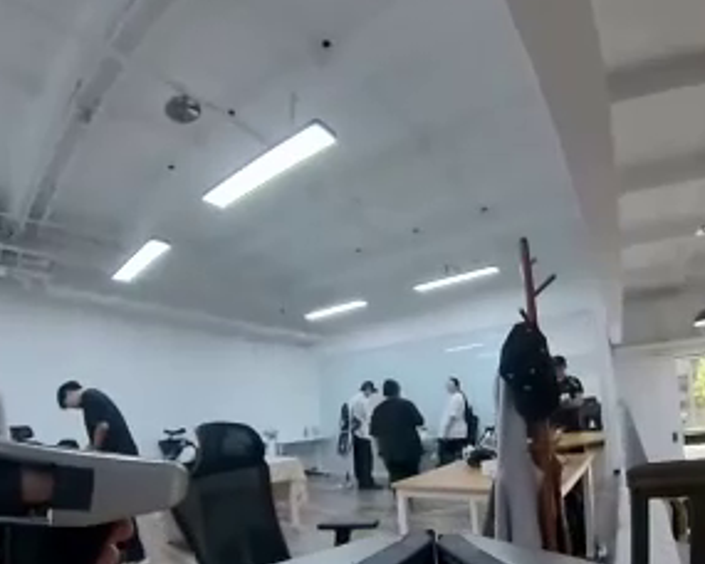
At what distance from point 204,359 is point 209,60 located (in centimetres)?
403.5

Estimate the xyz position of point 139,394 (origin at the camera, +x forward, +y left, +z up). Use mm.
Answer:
(4602, 2834, -1357)

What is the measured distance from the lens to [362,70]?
8.913 feet

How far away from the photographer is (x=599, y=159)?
1.323 m

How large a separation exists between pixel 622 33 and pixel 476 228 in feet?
9.888

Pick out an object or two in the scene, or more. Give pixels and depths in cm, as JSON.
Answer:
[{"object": "coat stand", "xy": [525, 384], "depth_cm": 90.5}]

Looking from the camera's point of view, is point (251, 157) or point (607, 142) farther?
point (251, 157)

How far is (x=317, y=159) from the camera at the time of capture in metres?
3.674

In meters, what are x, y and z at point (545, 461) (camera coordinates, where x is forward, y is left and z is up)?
(0.879, -0.538, -0.504)

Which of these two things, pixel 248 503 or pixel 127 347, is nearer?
pixel 248 503

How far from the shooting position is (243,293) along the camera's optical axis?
5.970 m

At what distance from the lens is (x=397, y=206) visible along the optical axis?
4.472 meters

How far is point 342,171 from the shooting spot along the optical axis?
386.5 centimetres

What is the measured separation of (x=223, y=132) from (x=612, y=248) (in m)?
3.204

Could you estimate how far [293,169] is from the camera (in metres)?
3.817

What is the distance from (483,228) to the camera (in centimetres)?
485.5

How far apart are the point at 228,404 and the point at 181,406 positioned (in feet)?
2.316

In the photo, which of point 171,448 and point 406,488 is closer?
point 406,488
